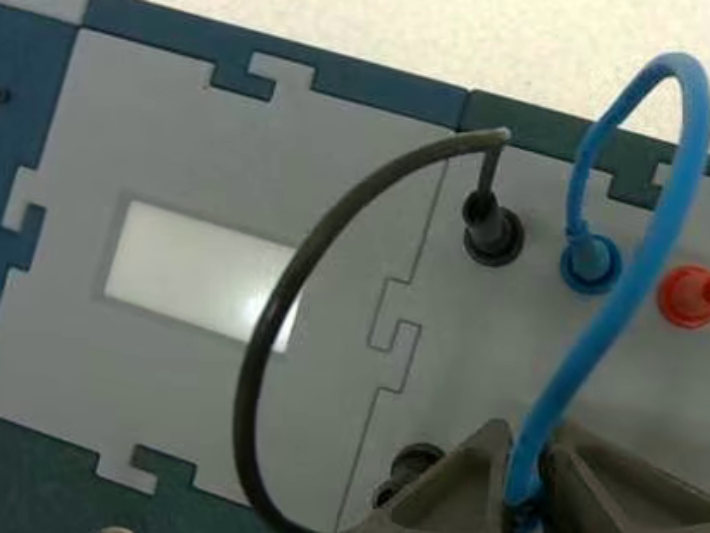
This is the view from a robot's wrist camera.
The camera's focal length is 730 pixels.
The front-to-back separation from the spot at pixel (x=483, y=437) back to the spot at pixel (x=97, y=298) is 7.3 cm.
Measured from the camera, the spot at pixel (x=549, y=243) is 16.2 cm away.
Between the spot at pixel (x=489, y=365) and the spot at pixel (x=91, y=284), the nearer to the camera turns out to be the spot at pixel (x=489, y=365).
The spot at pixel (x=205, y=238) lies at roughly 18.6 cm from the camera.
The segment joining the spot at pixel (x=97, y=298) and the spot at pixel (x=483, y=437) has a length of 11.3 cm.
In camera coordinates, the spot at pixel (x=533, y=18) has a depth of 25.4 cm.
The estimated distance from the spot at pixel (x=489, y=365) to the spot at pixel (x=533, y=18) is 14.6 cm.
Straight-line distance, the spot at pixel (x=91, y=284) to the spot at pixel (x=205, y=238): 3.1 cm.
